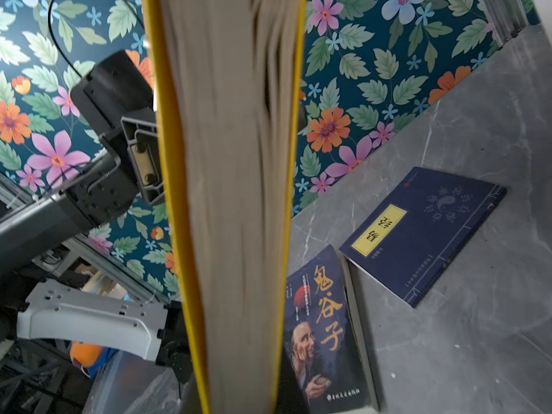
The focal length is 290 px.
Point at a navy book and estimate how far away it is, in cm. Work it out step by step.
Pixel: (415, 231)
Edges: (375, 279), (459, 176)
Span in the image = √((459 − 375)² + (279 − 176)²) = 133 px
Real span ≈ 18.4 cm
Distance from the camera = focal length × real span / span in the image = 290 × 18.4 / 133 = 40.1 cm
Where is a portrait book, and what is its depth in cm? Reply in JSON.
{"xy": [322, 343], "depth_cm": 39.5}
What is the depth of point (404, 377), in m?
0.32
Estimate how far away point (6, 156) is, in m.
0.67
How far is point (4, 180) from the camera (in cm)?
68.0
